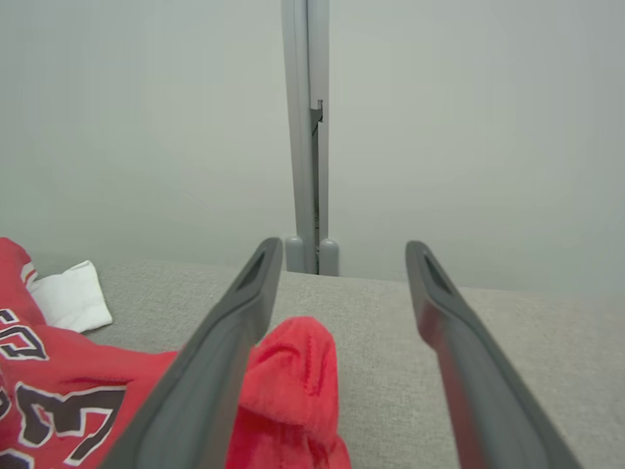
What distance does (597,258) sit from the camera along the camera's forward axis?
503mm

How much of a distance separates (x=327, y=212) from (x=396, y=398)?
1.367 ft

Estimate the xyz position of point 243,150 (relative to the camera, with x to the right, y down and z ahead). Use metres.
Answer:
(-0.119, -0.147, 0.574)

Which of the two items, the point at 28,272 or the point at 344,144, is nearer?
the point at 28,272

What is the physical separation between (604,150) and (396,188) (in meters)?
0.316

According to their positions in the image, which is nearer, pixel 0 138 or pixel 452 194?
pixel 452 194

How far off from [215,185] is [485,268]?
1.746ft

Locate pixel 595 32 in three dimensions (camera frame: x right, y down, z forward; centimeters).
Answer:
(36.7, -26.4, 36.1)

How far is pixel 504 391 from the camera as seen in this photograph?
0.058 metres

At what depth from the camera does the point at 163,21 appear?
0.498m

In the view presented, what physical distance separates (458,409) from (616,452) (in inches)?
8.40

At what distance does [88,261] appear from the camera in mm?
380

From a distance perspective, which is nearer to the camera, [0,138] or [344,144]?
[344,144]

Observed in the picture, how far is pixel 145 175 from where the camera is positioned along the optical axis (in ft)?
2.116

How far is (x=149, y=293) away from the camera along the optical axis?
33.0 cm

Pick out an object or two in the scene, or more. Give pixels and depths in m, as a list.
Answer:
- jersey (30,385): 0.185 m

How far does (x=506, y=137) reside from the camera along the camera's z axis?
0.452 m

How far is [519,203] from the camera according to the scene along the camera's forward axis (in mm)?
495
